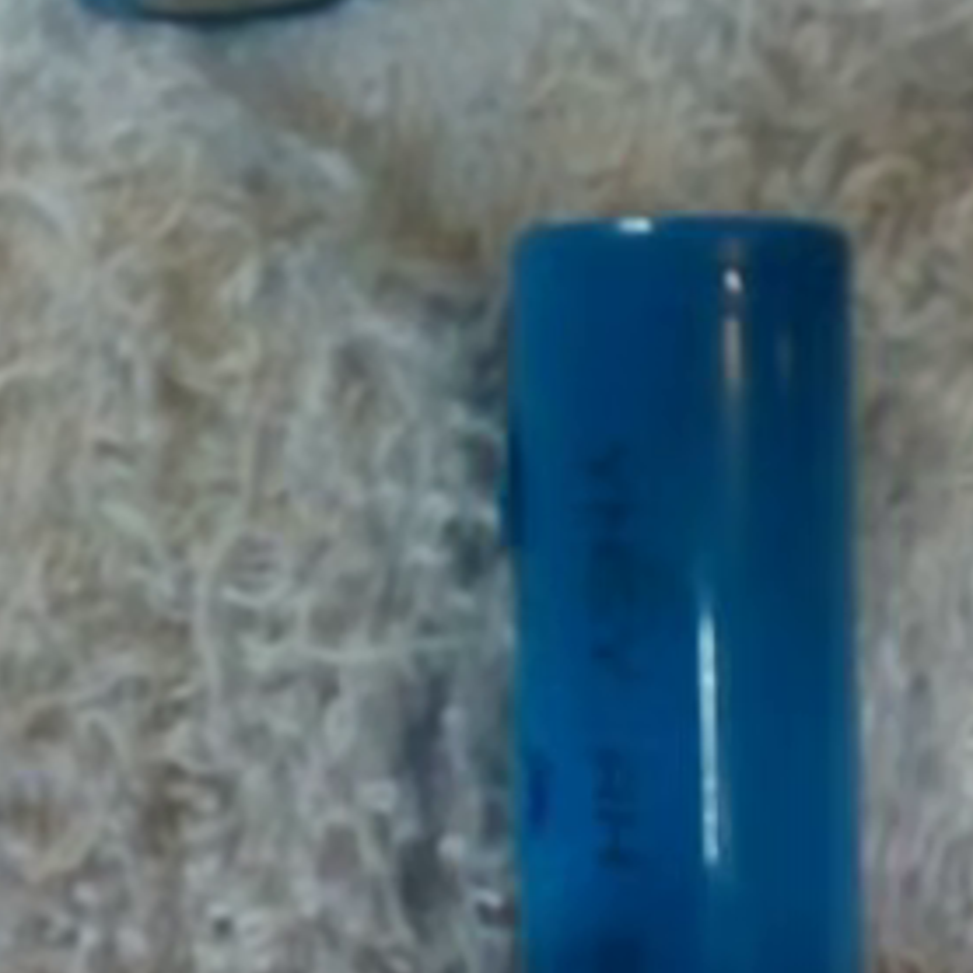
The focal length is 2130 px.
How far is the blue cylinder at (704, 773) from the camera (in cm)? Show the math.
Physical size ≈ 1.5 cm
Edge pixels: (517, 777), (856, 771)
Size in pixels = √((856 - 517)² + (777 - 771)²) = 339 px
Distance = focal length · physical size / size in pixels = 2130 · 1.5 / 339 = 9.4 cm
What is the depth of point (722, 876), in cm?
9.0
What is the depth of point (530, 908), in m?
0.094
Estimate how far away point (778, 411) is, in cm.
9.1
